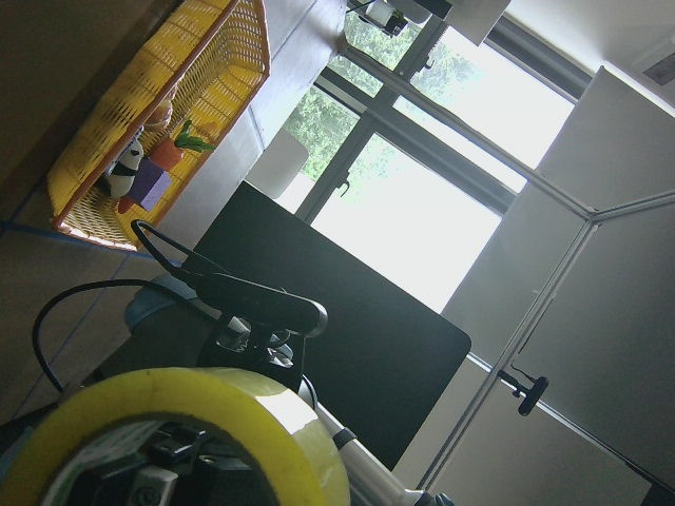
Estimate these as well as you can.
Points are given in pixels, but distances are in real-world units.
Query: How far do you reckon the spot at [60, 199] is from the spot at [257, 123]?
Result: 28.3 inches
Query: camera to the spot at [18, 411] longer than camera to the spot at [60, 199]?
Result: Yes
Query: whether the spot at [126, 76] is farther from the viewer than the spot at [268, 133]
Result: No
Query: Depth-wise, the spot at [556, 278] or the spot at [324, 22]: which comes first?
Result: The spot at [324, 22]
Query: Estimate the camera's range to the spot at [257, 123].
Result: 47.8 inches
